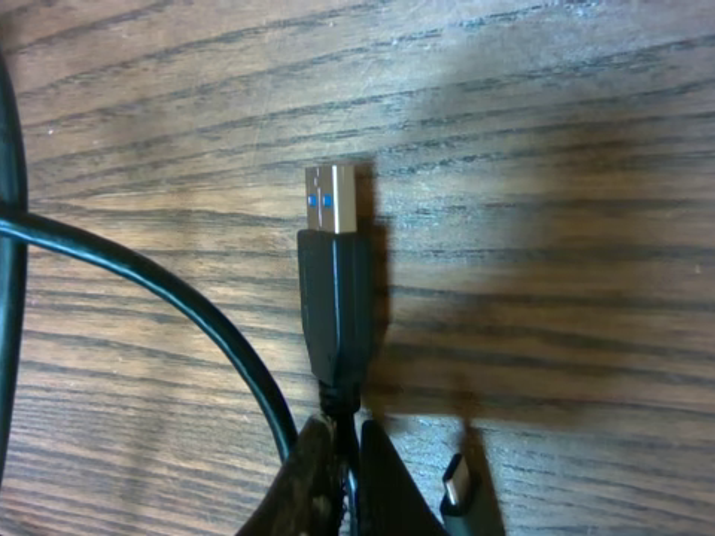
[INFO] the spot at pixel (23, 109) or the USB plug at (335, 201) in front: the USB plug at (335, 201)
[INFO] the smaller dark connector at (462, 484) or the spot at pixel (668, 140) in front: the spot at pixel (668, 140)
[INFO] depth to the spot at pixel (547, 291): 9 cm
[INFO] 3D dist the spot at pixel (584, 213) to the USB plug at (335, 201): 4 cm
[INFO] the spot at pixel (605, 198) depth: 8 cm
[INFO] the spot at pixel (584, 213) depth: 8 cm
